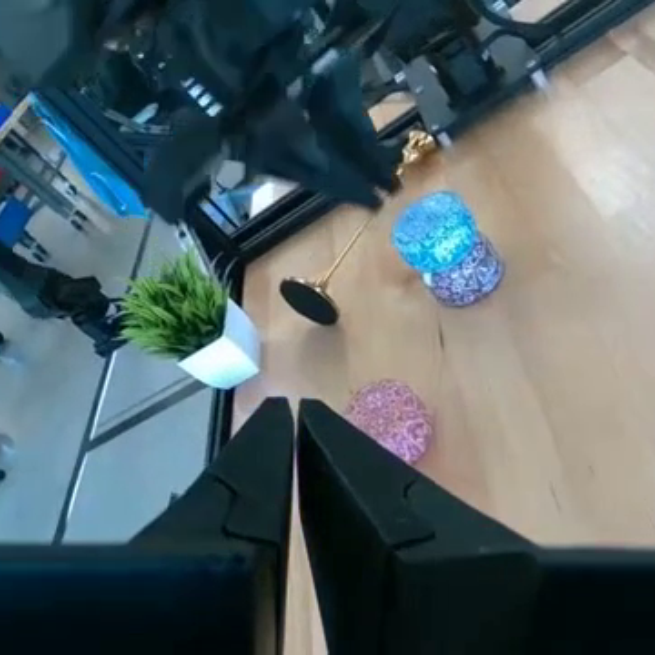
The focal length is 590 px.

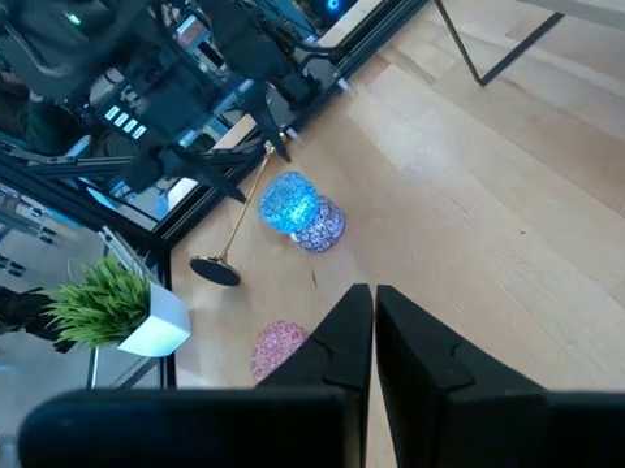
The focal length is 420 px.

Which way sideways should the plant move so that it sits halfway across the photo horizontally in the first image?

Right.

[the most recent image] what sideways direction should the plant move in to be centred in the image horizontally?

Right.

